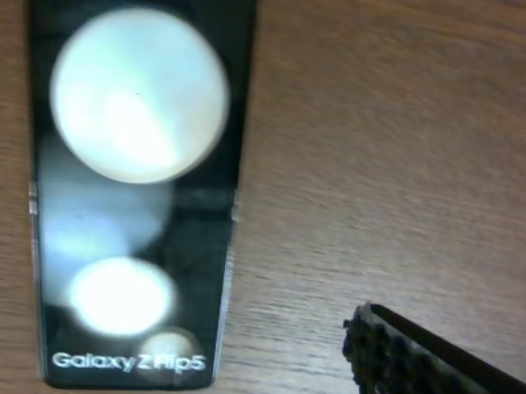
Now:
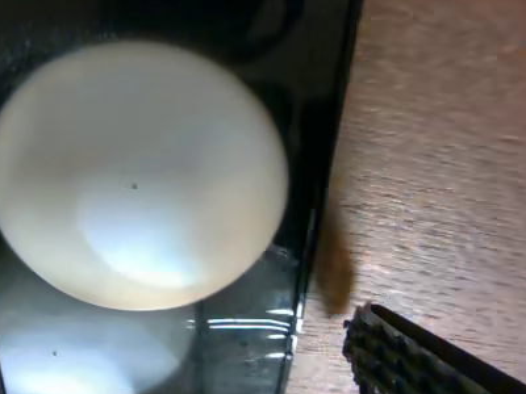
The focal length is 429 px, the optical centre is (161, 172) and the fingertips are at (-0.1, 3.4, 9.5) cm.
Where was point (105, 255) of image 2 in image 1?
[116, 140]
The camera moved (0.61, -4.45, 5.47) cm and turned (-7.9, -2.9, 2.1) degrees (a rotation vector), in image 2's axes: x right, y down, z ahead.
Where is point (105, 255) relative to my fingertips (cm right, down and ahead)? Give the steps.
In image 1: (116, 140)
Lens distortion: small
Corrected for the turn = (116, 140) rotated by (7.9, 2.9, -2.1) degrees = (135, 81)
Disparity in y = 81 - 255 = -174 px
Pixels from centre = 81 - 172 = -91 px
Depth = (focal length * move down - pixels from centre * move ahead) / disparity = (429 * (-4.45) - (-91) * 5.47) / (-174) = (-1909.05 - (-497.77)) / (-174) = -1411.28 / (-174) = 8.1 cm
Right of the camera = (x - centre x) * depth / focal length = (105 - 161) * 8.1 / 429 = -1.1 cm
Down from the camera = (y - centre y) * depth / focal length = (255 - 172) * 8.1 / 429 = 1.6 cm
From the fingertips = (right, down, depth) - fingertips = (-1.1, 1.6, 8.1) - (-0.1, 3.4, 9.5) = (-1.0, -1.8, -1.4) cm
Between the fingers? no
